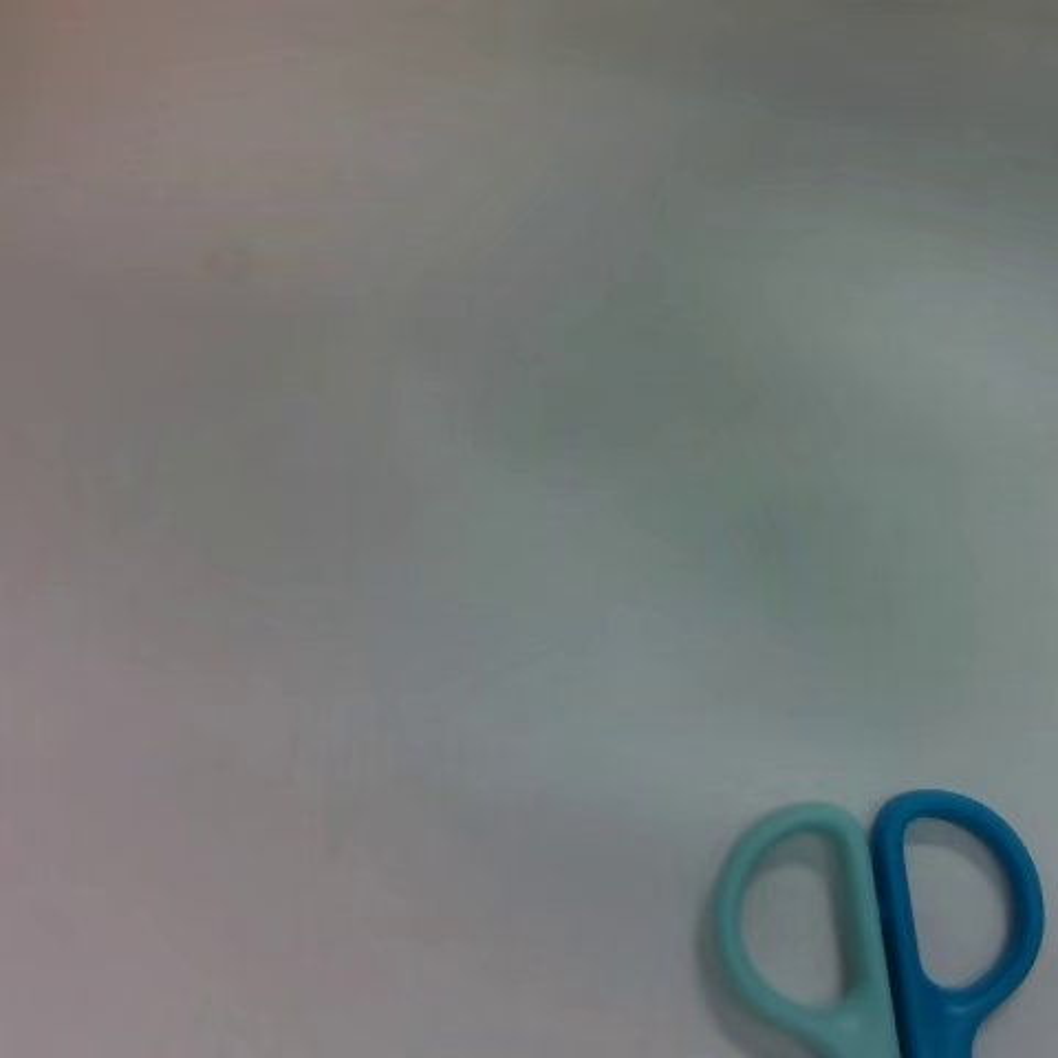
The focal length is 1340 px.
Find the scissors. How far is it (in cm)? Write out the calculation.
Position in the image: (893, 1012)
Edges: (715, 924), (1043, 924)
Size in pixels = 1043 - 715 = 328 px
Actual size ≈ 5.2 cm
Distance from the camera = focal length · actual size / size in pixels = 1340 · 5.2 / 328 = 21.2 cm
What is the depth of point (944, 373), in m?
0.244
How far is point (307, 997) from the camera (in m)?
0.208
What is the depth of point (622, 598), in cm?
22.8
